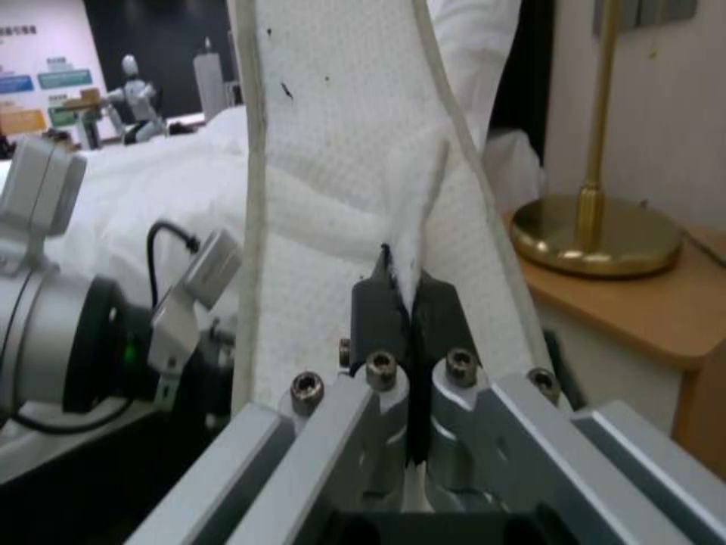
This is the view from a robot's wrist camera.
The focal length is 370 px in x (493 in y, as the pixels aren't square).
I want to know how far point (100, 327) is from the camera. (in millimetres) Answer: 245 mm
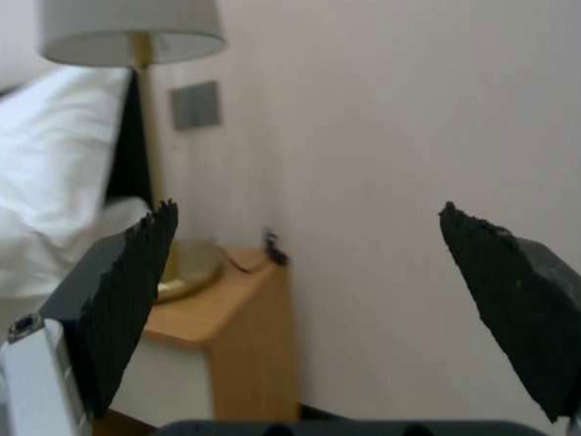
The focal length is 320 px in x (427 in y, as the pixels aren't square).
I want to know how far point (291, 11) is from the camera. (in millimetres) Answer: 738 mm
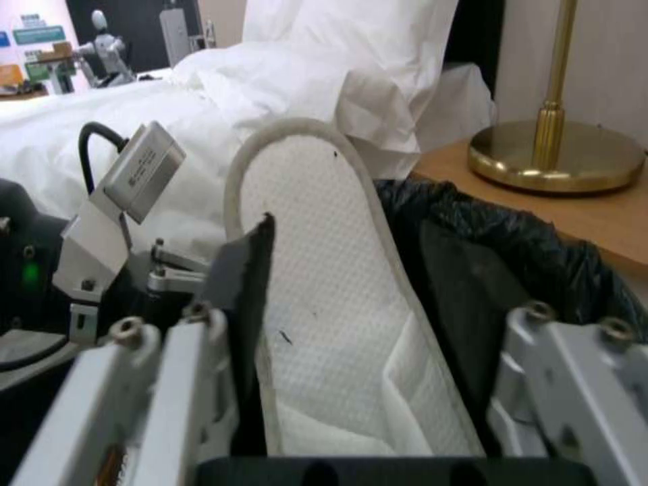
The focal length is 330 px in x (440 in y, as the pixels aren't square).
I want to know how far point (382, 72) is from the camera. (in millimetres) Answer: 539 mm
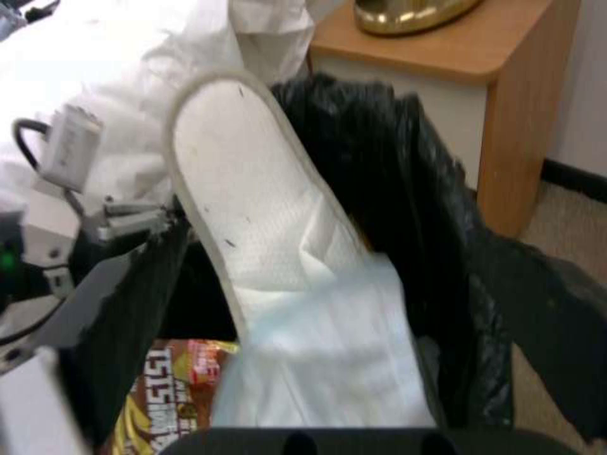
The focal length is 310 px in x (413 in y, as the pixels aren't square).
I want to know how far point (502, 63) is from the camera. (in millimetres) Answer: 393 mm
